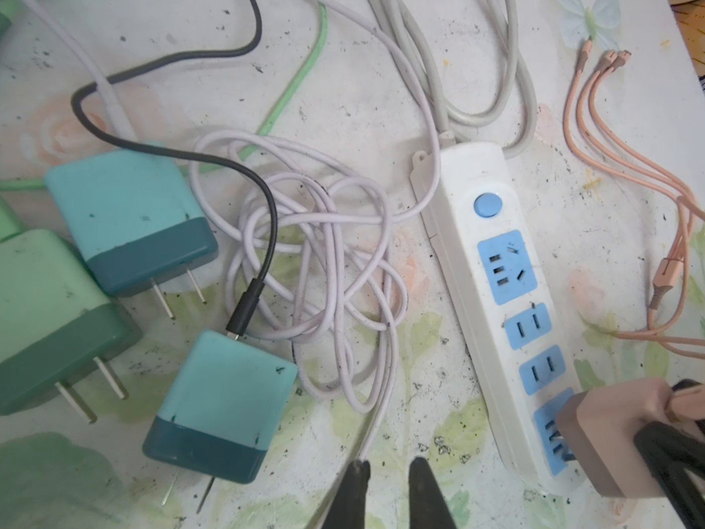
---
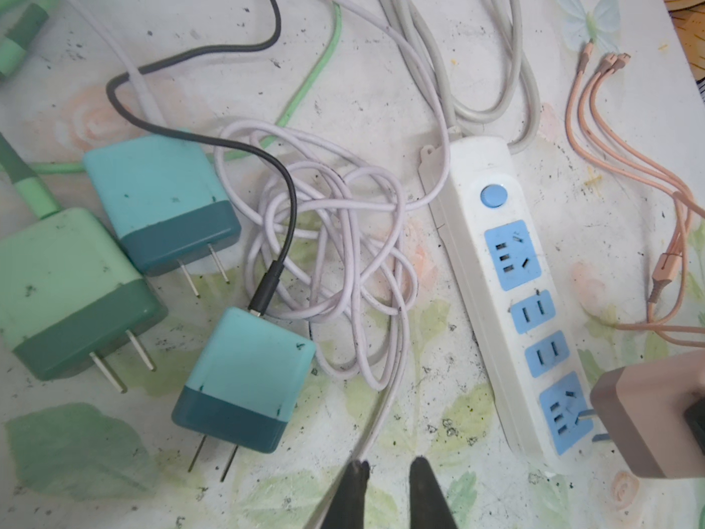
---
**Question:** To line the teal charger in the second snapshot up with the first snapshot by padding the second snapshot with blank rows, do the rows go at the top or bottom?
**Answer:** bottom

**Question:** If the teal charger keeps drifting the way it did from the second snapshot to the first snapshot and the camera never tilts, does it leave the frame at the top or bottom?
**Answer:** top

